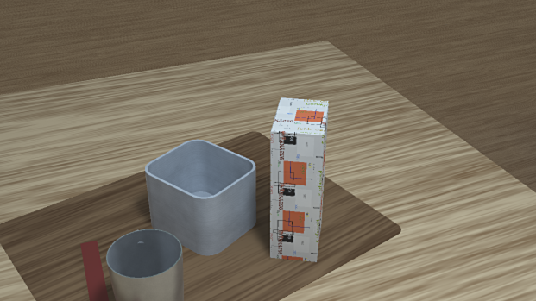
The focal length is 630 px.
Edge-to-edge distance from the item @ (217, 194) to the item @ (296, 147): 2.8 centimeters
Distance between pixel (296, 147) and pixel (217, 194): 11.6 centimeters
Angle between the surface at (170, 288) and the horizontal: 88 deg
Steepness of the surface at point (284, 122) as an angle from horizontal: 0 deg
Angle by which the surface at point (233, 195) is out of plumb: 0 deg
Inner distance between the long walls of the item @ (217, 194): 9.6 centimeters
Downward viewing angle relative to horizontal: 31 deg
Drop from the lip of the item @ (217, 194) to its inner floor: 8.2 centimeters
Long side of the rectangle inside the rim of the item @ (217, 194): 10.7 centimeters
